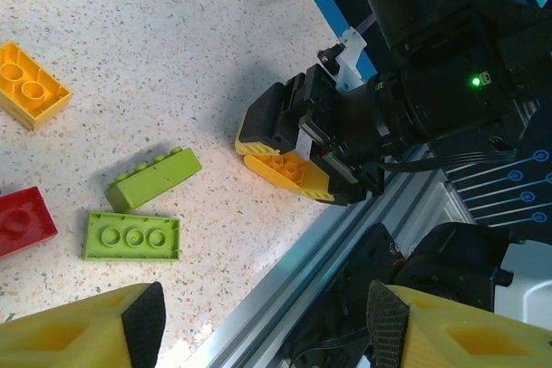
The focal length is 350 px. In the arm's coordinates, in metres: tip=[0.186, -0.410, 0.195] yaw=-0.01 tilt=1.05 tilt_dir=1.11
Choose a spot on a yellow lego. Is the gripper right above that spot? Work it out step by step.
Yellow lego: at (19, 84)
Spot straight below the gripper: (98, 317)
Error right in the picture: about -0.079 m
Error up in the picture: about 0.136 m
Picture right, in the arm's axes = (cos(yaw), sin(yaw)) = (cos(-0.01), sin(-0.01)) = (1.000, -0.010)
Picture up, in the arm's axes = (-sin(yaw), cos(yaw)) = (0.010, 1.000)
Move = error right * picture right + error up * picture up = -0.079 * (1.000, -0.010) + 0.136 * (0.010, 1.000) = (-0.078, 0.137) m
New position = tip + move = (0.186, -0.410) + (-0.078, 0.137) = (0.108, -0.273) m
Length of the move = sqrt((-0.078)^2 + 0.137^2) = 0.158 m
Lined up (within 0.02 m)? 0.158 >= 0.02, so no
